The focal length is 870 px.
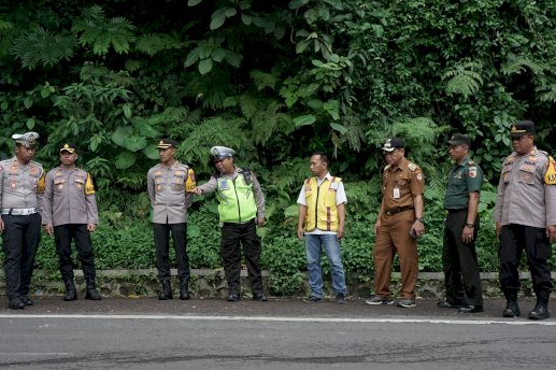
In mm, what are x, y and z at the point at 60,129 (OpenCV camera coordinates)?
(-3574, -911, 14210)

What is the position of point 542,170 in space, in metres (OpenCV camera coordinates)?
(2.92, -0.16, 9.67)

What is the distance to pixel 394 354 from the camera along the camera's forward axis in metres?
7.29

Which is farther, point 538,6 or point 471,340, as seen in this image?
point 538,6

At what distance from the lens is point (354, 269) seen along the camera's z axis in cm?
1193

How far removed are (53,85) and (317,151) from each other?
16.0ft

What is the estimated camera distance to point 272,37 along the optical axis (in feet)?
48.1

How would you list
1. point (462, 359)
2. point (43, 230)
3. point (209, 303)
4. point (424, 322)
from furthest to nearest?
point (43, 230) > point (209, 303) > point (424, 322) > point (462, 359)

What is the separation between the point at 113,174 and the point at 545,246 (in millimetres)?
7416

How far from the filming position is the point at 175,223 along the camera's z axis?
38.1 feet

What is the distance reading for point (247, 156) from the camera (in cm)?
1416

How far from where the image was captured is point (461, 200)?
10482 mm

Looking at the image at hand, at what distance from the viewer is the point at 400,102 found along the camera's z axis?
48.0 ft

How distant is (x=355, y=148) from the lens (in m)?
14.0

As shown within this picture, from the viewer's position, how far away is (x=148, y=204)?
13898 mm

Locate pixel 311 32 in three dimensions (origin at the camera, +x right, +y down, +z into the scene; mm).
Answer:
(543, -2482, 14209)

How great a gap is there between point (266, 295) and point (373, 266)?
153 cm

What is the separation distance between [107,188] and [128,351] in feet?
23.0

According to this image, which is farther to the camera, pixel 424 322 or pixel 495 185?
pixel 495 185

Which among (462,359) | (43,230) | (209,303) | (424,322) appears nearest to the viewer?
(462,359)

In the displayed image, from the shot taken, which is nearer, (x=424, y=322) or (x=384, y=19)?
(x=424, y=322)

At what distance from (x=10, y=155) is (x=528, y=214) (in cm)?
871

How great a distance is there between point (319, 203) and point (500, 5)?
5669 millimetres
